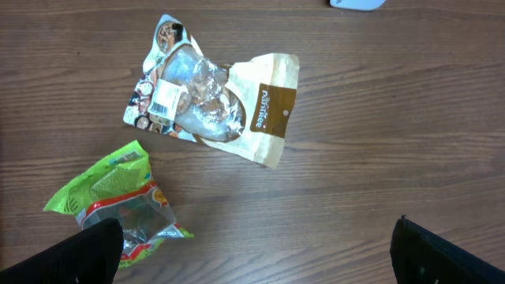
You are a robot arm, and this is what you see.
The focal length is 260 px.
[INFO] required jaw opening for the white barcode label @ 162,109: 35 millimeters
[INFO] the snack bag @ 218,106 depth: 355 millimeters
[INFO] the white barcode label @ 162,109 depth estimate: 343 millimeters
